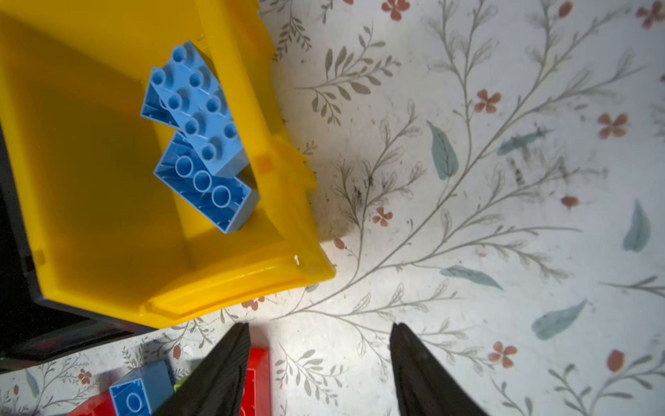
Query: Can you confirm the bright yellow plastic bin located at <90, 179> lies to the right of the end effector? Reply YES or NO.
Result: NO
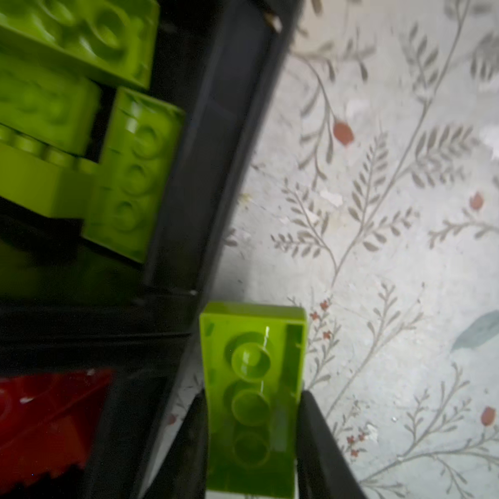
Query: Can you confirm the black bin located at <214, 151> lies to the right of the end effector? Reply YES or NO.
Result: NO
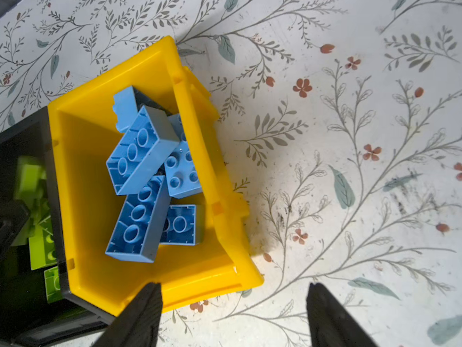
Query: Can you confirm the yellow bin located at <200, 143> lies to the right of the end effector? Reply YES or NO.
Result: NO
